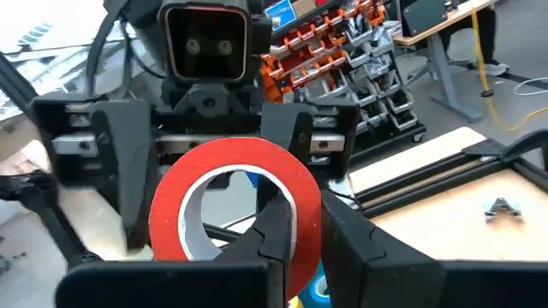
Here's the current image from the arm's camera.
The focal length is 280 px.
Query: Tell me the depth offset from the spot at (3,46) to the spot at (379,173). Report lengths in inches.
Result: -92.7
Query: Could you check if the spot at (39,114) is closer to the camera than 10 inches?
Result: Yes.
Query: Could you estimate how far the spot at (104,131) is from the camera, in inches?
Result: 5.3
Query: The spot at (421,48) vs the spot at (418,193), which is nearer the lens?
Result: spot at (418,193)
